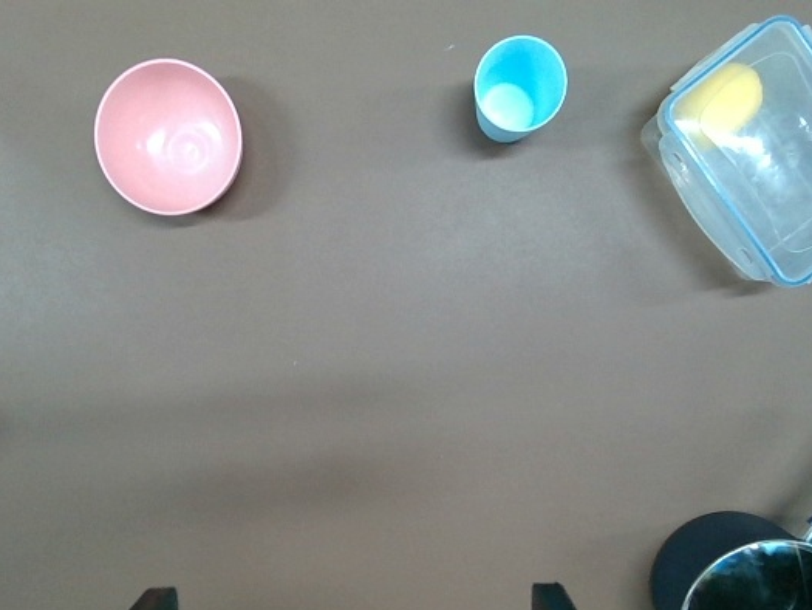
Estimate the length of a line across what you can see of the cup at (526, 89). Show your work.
True size ≈ 8.1 cm
Edge pixels: (475, 89), (566, 89)
Apparent size = 566 - 475 = 91 px
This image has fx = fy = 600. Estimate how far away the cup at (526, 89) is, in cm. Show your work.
Depth = focal length * true size / apparent size = 600 * 8.1 / 91 = 53.4 cm
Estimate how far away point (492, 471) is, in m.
0.619
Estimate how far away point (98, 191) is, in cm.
58.9
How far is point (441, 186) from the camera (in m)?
0.578
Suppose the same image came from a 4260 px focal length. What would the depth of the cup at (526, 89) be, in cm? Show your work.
Depth = focal length * true size / apparent size = 4260 * 8.1 / 91 = 379.2 cm
